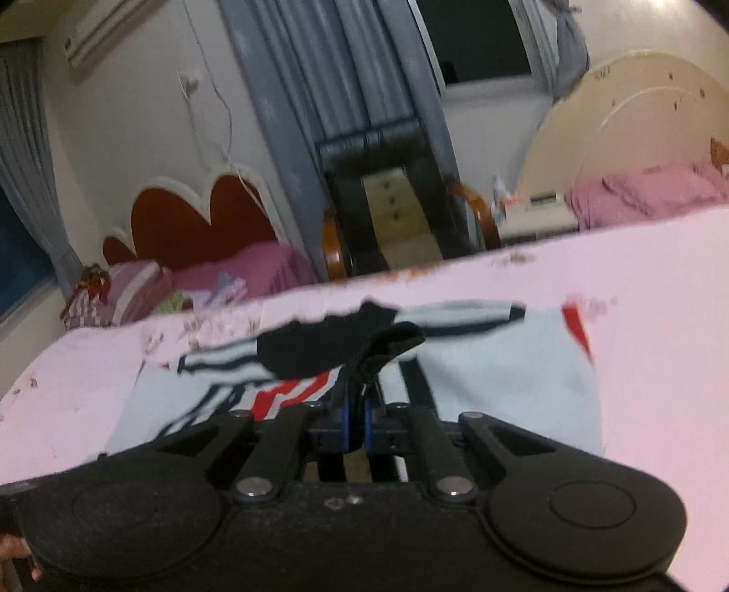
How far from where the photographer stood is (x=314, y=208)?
5.066 ft

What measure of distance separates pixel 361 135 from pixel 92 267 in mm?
1765

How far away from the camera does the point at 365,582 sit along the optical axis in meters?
0.038

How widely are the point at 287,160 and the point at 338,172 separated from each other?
337 mm

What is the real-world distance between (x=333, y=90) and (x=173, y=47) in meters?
1.021

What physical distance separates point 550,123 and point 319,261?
4.354 feet

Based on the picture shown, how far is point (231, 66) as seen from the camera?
1282 millimetres

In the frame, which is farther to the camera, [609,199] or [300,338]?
[609,199]

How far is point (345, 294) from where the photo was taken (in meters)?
0.418

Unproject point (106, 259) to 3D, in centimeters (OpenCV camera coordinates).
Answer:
(-182.3, -37.4, 194.3)

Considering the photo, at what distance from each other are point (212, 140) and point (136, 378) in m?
1.552

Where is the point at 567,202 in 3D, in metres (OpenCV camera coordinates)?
(0.972, -0.505, 1.300)

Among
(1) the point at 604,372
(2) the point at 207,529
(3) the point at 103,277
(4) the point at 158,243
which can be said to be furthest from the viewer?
(4) the point at 158,243

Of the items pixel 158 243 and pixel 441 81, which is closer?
pixel 441 81

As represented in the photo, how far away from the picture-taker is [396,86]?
1.201 metres

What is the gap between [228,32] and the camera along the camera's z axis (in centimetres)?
115.9

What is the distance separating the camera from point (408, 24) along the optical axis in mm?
1028

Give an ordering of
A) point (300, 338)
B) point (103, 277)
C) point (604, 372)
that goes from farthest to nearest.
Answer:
point (103, 277) > point (300, 338) > point (604, 372)

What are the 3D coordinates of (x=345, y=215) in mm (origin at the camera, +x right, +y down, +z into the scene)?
(-49, -379, 1307)

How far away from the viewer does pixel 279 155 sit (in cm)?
141.2

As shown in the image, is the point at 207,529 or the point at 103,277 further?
the point at 103,277

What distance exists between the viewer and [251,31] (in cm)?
109.3

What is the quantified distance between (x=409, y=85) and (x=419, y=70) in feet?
0.273
